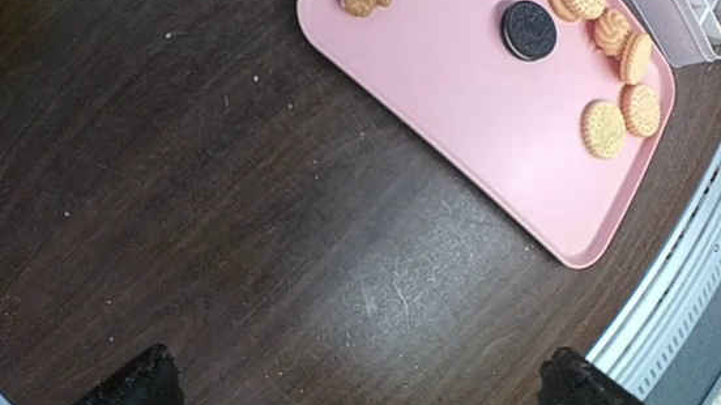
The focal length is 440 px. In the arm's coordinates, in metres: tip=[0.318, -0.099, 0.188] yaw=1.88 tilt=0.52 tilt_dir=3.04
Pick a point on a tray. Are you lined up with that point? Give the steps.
Tray: pixel (499, 114)
Where the gripper would land: (297, 248)
Offset right in the picture ≈ 0.142 m
Offset up in the picture ≈ 0.089 m
Picture right, in the arm's axes = (cos(yaw), sin(yaw)) = (cos(1.88), sin(1.88)) = (-0.304, 0.953)
Picture up, in the arm's axes = (-sin(yaw), cos(yaw)) = (-0.953, -0.304)
Move = offset right × picture right + offset up × picture up = 0.142 × (-0.304, 0.953) + 0.089 × (-0.953, -0.304) = (-0.128, 0.108) m
Target = tip + move = (0.318, -0.099) + (-0.128, 0.108) = (0.190, 0.009) m
Length of the move = √((-0.128)² + 0.108²) = 0.167 m
Lined up (within 0.02 m)? 0.167 ≥ 0.02, so no
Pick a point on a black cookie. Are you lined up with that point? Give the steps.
Black cookie: pixel (529, 29)
Where the gripper would land: (297, 248)
Offset right in the picture ≈ 0.165 m
Offset up in the picture ≈ 0.153 m
Picture right, in the arm's axes = (cos(yaw), sin(yaw)) = (cos(1.88), sin(1.88)) = (-0.304, 0.953)
Picture up, in the arm's axes = (-sin(yaw), cos(yaw)) = (-0.953, -0.304)
Move = offset right × picture right + offset up × picture up = 0.165 × (-0.304, 0.953) + 0.153 × (-0.953, -0.304) = (-0.196, 0.111) m
Target = tip + move = (0.318, -0.099) + (-0.196, 0.111) = (0.122, 0.012) m
Length of the move = √((-0.196)² + 0.111²) = 0.225 m
Lined up (within 0.02 m)? 0.225 ≥ 0.02, so no
